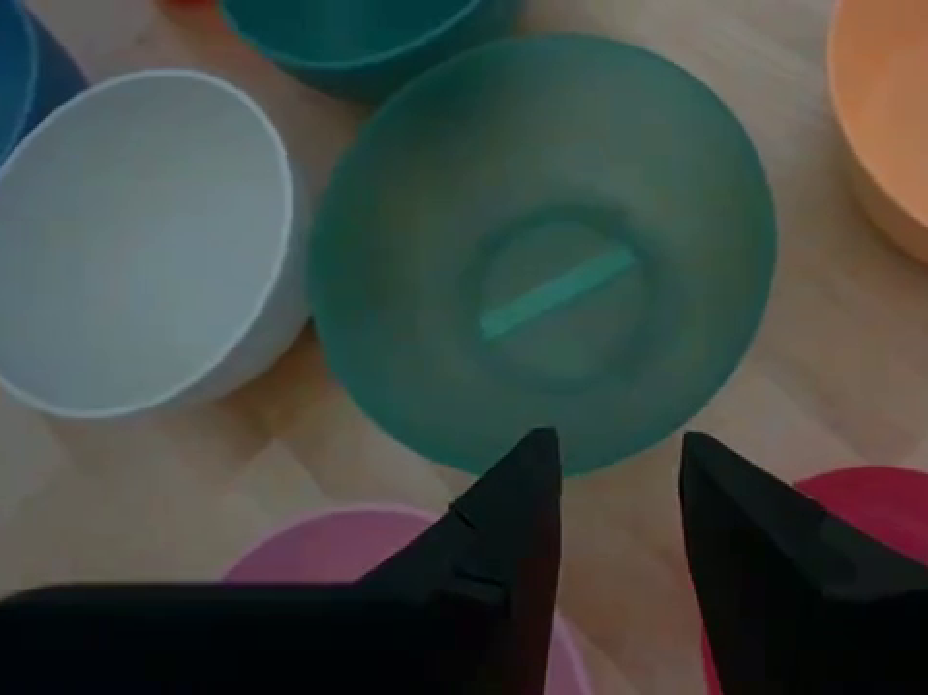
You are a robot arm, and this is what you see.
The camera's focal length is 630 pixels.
**Question:** Would turning the camera right swing it toward or away from the small magenta bowl seen at (927,523)? Return JSON.
**Answer:** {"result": "toward"}

**Question:** If the image were mirrored left to right before planning, on which side, right or left, would the small magenta bowl seen at (927,523) appear? Return JSON.
**Answer:** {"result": "left"}

